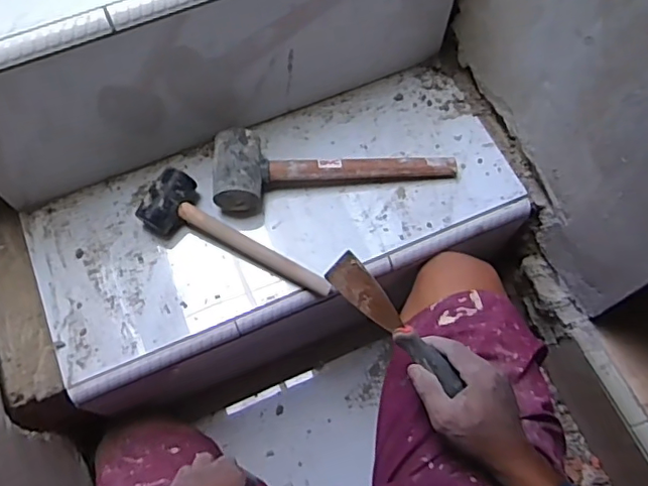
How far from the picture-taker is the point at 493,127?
75.9 centimetres

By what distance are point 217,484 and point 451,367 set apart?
0.25 meters

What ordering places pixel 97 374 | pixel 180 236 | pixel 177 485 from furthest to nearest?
pixel 180 236
pixel 97 374
pixel 177 485

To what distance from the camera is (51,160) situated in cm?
72.9

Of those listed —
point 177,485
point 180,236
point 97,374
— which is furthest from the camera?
point 180,236

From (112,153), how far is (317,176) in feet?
0.88

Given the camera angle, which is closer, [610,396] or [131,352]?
[131,352]

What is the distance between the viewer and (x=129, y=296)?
26.39 inches

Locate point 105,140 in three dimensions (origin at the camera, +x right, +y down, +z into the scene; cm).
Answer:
(-28.2, -13.2, 73.2)

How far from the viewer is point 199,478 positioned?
1.843 feet

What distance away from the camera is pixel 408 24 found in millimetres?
791

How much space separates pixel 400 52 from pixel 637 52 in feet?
1.12

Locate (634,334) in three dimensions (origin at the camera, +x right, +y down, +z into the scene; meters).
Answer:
(0.394, 0.116, 0.733)

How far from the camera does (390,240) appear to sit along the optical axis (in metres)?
0.70

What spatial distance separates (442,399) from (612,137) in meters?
0.31

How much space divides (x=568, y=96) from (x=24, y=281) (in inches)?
25.88

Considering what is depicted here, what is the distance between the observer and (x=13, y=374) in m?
0.64

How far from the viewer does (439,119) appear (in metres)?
0.77

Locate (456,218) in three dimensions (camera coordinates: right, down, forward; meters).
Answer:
(0.163, -0.030, 0.710)

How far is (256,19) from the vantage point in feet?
2.56

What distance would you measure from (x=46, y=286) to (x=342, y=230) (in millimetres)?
358

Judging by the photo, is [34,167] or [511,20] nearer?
[511,20]
